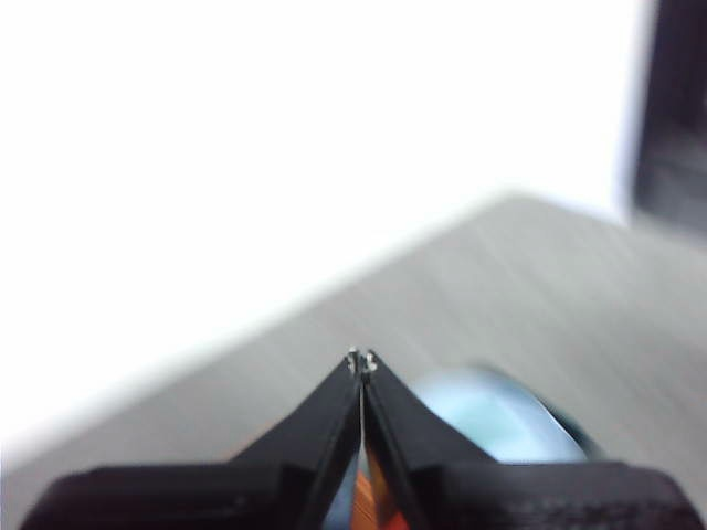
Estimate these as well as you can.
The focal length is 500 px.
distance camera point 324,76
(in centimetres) 74.8
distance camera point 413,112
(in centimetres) 89.4
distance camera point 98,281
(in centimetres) 65.0
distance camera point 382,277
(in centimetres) 91.0
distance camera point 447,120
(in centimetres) 95.8
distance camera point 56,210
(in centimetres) 58.8
